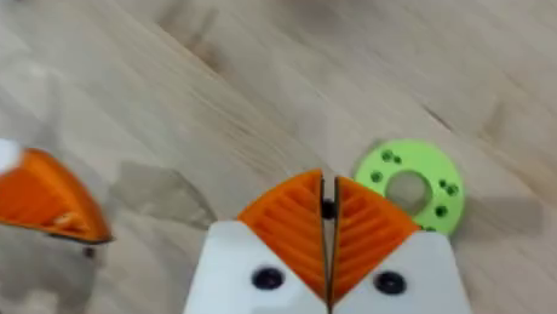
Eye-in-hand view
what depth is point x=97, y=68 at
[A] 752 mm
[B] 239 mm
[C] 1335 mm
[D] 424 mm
[D] 424 mm
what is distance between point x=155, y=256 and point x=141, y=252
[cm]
1.4 cm
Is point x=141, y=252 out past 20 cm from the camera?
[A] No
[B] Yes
[B] Yes
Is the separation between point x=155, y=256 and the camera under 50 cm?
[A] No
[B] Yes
[B] Yes
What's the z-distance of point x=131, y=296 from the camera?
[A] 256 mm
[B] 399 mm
[B] 399 mm
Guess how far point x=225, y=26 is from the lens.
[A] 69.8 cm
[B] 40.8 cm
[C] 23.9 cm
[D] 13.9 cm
[B] 40.8 cm
